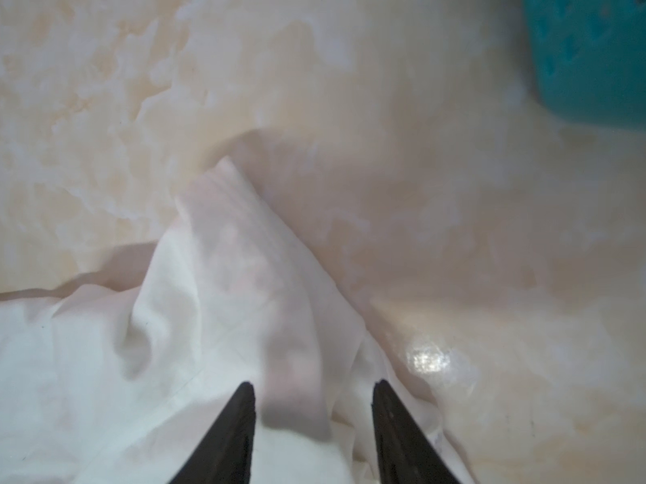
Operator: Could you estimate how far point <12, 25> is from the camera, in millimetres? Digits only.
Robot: 134
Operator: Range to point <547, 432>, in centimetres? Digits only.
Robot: 12.7
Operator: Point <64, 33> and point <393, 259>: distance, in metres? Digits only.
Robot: 0.194
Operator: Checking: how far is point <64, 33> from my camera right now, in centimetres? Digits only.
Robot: 13.1
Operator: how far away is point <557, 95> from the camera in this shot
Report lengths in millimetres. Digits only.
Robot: 90
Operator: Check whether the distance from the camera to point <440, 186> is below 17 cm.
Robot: Yes
